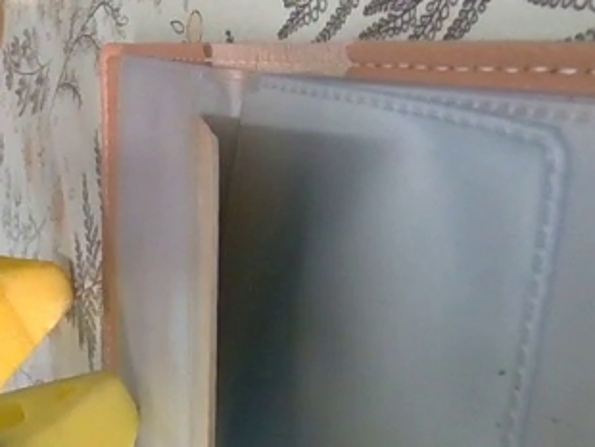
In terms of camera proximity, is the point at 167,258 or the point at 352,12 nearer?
the point at 352,12

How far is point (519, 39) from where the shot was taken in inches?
3.07

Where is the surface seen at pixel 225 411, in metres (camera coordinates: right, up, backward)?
(-0.013, -0.033, -0.133)

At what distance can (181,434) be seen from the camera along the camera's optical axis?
0.483ft

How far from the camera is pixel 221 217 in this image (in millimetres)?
131

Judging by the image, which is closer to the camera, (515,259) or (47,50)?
(515,259)

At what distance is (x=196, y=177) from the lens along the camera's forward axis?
136 mm

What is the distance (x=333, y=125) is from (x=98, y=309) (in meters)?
0.131

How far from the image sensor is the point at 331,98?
0.333ft

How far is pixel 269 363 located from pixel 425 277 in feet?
0.131

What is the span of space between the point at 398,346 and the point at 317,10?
0.050 m

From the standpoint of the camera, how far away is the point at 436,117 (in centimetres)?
8.4

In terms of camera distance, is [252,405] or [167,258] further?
[167,258]

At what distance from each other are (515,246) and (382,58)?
0.031 m

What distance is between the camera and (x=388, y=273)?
3.63 inches

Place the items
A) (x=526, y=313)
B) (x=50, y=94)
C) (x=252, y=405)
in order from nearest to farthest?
(x=526, y=313)
(x=252, y=405)
(x=50, y=94)

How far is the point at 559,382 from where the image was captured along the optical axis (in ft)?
0.235

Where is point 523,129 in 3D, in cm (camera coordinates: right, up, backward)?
(2.1, 0.9, -7.4)

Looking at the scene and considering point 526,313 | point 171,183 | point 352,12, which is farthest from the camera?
point 171,183

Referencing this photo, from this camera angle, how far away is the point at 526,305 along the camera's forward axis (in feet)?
0.244

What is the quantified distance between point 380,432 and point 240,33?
0.073 metres

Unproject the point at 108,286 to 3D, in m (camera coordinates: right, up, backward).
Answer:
(-0.049, -0.016, -0.191)
